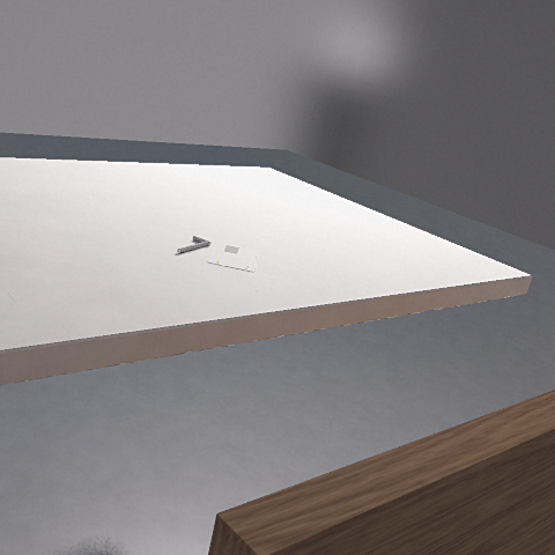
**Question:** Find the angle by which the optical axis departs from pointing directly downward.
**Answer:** 72 degrees.

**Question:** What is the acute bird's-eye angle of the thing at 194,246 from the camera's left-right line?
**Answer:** 62 degrees.

